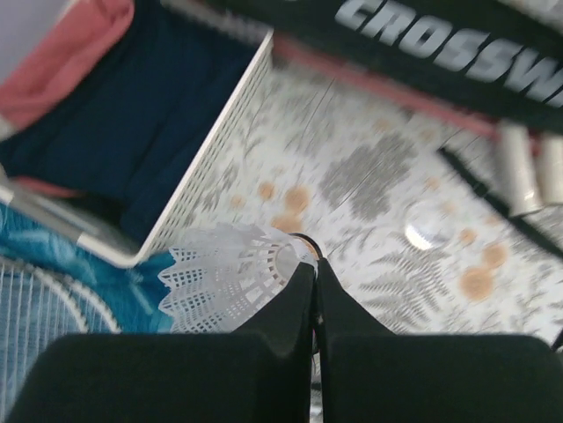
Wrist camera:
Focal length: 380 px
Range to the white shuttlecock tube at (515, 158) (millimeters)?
441 millimeters.
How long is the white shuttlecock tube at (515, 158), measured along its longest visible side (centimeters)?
11.0 centimeters.
